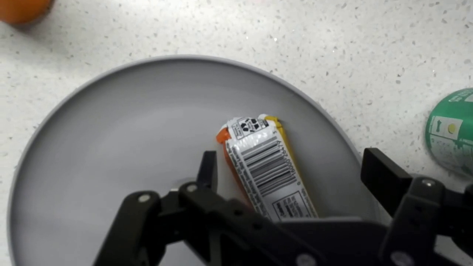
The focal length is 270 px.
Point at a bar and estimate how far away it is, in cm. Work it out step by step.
Position in the image: (269, 166)
Opposite edges: (239, 182), (294, 160)
Size in pixels = sqrt((294 - 239)^2 + (182 - 160)^2) = 59 px
True size: about 3.8 cm
Depth = focal length * true size / size in pixels = 270 * 3.8 / 59 = 17.4 cm
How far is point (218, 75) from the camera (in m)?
0.182
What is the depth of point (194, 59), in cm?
17.6
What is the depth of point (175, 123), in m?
0.193
